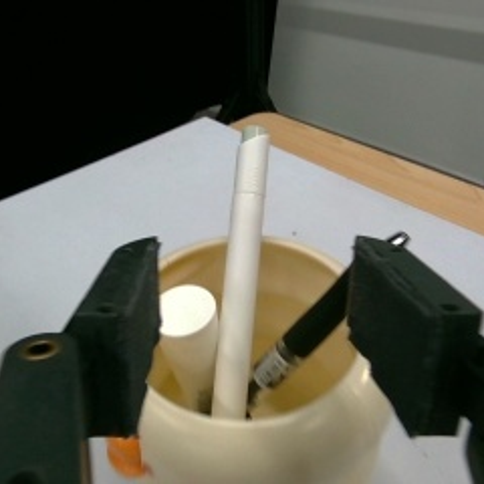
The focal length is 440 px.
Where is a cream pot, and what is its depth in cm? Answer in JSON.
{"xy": [295, 432], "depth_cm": 11.5}
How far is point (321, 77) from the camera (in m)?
1.555
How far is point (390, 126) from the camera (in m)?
1.453
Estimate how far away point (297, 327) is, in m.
0.150
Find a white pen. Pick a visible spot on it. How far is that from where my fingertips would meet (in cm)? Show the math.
Where the fingertips would meet: pixel (251, 267), depth ≈ 11.2 cm
White pen: pixel (240, 273), depth ≈ 15.2 cm
Forward = object depth − fingertip depth = 15.2 − 11.2 = 4.0 cm
Right of the fingertips ≈ -0.1 cm
Down from the fingertips ≈ 0.4 cm
Total distance = √(forward² + right² + down²) = √(4.0² + (-0.1)² + 0.4²) = 4.0 cm
